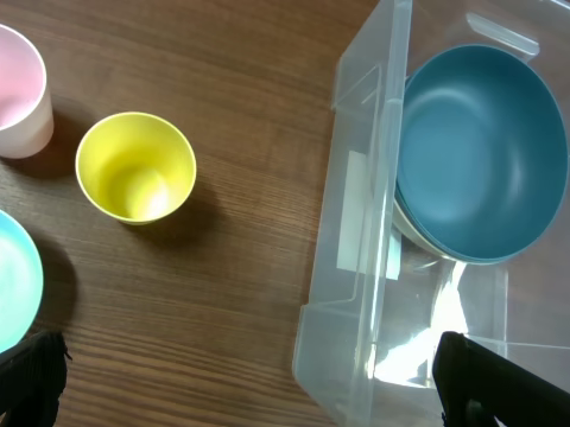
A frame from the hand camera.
Question: The spot at pixel (380,55) — depth in millimeters?
Answer: 298

Question: Range to the spot at pixel (540,104) in millimeters?
Answer: 401

Question: Camera-to-spot at pixel (285,48) range in millimeters?
Answer: 405

